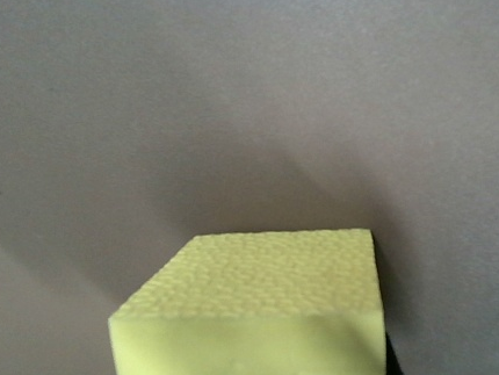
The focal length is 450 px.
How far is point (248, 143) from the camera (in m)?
0.146
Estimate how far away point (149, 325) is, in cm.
9.7
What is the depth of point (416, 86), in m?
0.136
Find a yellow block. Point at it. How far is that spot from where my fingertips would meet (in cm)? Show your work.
Where the fingertips would meet: pixel (282, 365), depth ~ 16.4 cm
Yellow block: pixel (250, 347), depth ~ 9.7 cm
Ahead = object depth - fingertip depth = 9.7 - 16.4 = -6.7 cm
Right of the fingertips ~ -0.3 cm
Down from the fingertips ~ -2.9 cm
Distance = sqrt(ahead**2 + right**2 + down**2) = sqrt((-6.7)**2 + (-0.3)**2 + (-2.9)**2) = 7.3 cm
